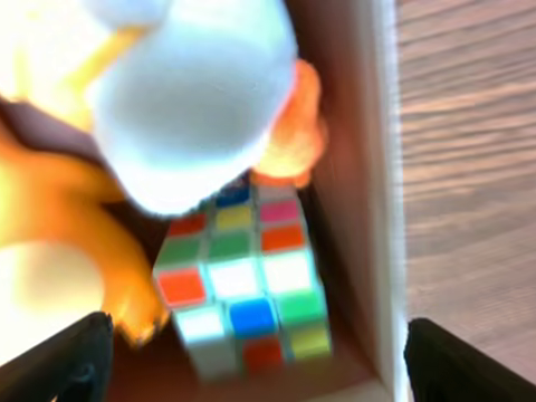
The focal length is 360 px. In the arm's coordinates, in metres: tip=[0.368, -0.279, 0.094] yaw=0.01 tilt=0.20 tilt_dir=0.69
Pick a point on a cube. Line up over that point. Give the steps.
Cube: pixel (243, 279)
Going straight down, the gripper lands at: (244, 265)
Offset right in the picture: about 0.000 m
Offset up in the picture: about -0.006 m
Picture right, in the arm's axes = (cos(yaw), sin(yaw)) = (cos(0.01), sin(0.01)) = (1.000, 0.010)
Picture up, in the arm's axes = (-sin(yaw), cos(yaw)) = (-0.010, 1.000)
Move = offset right * picture right + offset up * picture up = 0.000 * (1.000, 0.010) + (-0.006) * (-0.010, 1.000) = (0.000, -0.006) m
Goal = tip + move = (0.368, -0.279) + (0.000, -0.006) = (0.368, -0.285) m
Distance to move = sqrt(0.000^2 + (-0.006)^2) = 0.006 m
Already lined up (within 0.02 m)? 0.006 < 0.02, so yes
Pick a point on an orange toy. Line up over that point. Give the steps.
Orange toy: pixel (3, 257)
Going straight down, the gripper lands at: (244, 265)
Offset right in the picture: about -0.078 m
Offset up in the picture: about 0.007 m
Picture right, in the arm's axes = (cos(yaw), sin(yaw)) = (cos(0.01), sin(0.01)) = (1.000, 0.010)
Picture up, in the arm's axes = (-sin(yaw), cos(yaw)) = (-0.010, 1.000)
Move = offset right * picture right + offset up * picture up = -0.078 * (1.000, 0.010) + 0.007 * (-0.010, 1.000) = (-0.078, 0.006) m
Goal = tip + move = (0.368, -0.279) + (-0.078, 0.006) = (0.290, -0.273) m
Distance to move = sqrt((-0.078)^2 + 0.006^2) = 0.078 m
Already lined up (within 0.02 m)? 0.078 >= 0.02, so no
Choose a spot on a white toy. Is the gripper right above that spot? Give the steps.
White toy: pixel (194, 101)
Going straight down, the gripper lands at: (244, 265)
Offset right in the picture: about -0.014 m
Offset up in the picture: about 0.056 m
Picture right, in the arm's axes = (cos(yaw), sin(yaw)) = (cos(0.01), sin(0.01)) = (1.000, 0.010)
Picture up, in the arm's axes = (-sin(yaw), cos(yaw)) = (-0.010, 1.000)
Move = offset right * picture right + offset up * picture up = -0.014 * (1.000, 0.010) + 0.056 * (-0.010, 1.000) = (-0.015, 0.056) m
Goal = tip + move = (0.368, -0.279) + (-0.015, 0.056) = (0.353, -0.223) m
Distance to move = sqrt((-0.015)^2 + 0.056^2) = 0.058 m
Lined up (within 0.02 m)? 0.058 >= 0.02, so no
